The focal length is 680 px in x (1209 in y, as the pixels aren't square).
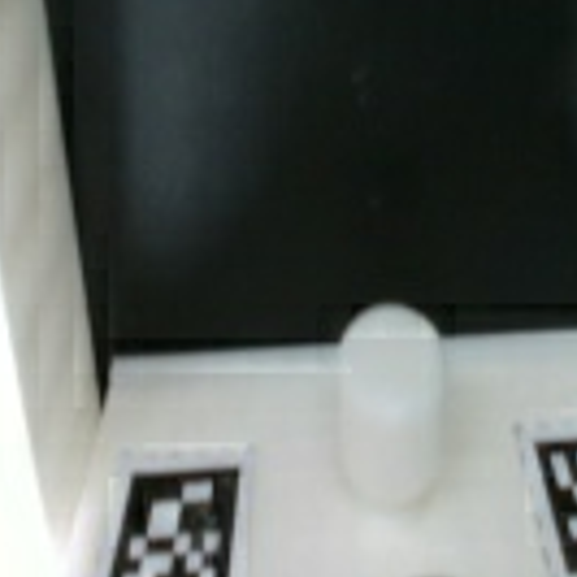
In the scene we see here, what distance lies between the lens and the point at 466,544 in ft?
0.385

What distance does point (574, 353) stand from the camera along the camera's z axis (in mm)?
139

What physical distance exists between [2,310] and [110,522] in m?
0.029

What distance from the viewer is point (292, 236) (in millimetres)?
139

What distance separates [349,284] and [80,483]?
0.187 feet

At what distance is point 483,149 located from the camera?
0.132m

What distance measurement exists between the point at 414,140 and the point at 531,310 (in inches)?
1.35

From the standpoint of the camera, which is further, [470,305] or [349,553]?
[470,305]

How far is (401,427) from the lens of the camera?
11.2cm

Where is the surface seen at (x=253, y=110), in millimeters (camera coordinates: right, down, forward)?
(-7, -19, 132)

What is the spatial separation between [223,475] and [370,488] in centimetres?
2.9

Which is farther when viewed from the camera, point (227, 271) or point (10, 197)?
point (227, 271)

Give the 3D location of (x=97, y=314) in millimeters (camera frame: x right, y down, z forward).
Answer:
(-39, 3, 146)

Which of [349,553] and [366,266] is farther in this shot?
[366,266]

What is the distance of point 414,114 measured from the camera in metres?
0.130

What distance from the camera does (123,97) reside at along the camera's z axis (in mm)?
132

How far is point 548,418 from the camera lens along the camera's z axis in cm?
13.0

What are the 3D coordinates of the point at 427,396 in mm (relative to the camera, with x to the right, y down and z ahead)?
(23, 10, 113)

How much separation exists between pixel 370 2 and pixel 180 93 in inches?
1.45

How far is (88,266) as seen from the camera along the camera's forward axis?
143 mm

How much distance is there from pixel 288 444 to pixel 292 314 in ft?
0.060
